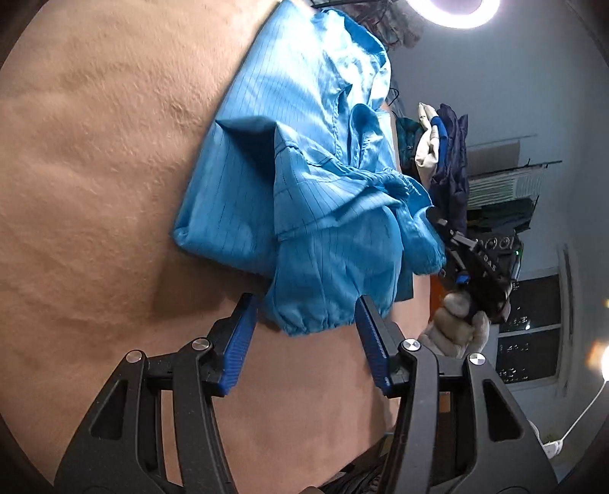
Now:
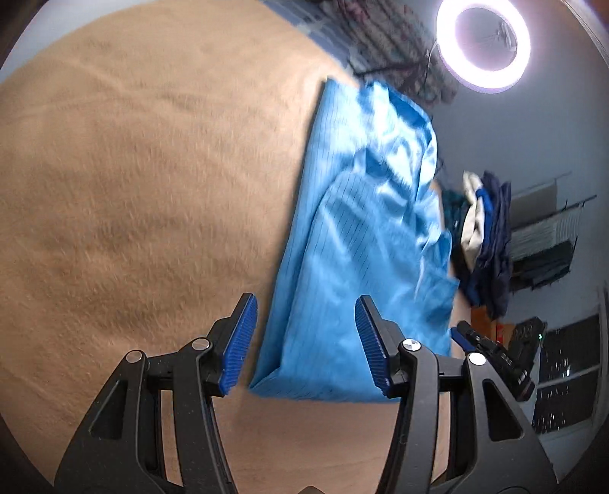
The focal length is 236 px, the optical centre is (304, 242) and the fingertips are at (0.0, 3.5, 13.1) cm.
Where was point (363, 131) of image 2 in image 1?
[315, 43]
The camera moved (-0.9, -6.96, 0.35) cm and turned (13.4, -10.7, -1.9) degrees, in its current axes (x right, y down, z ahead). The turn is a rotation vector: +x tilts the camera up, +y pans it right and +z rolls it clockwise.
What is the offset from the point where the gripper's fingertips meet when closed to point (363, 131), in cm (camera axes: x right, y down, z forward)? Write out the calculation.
Match in image 1: (315, 43)
Lens distortion: too large to triangulate
Depth ≈ 27.9 cm
Right of the camera ≈ 7.8 cm
Down from the camera ≈ -14.7 cm
From the fingertips = (right, down, depth) - fingertips = (7.8, -14.7, 27.9) - (0.0, 3.5, 13.1) = (7.8, -18.2, 14.8) cm
Between the fingers? no
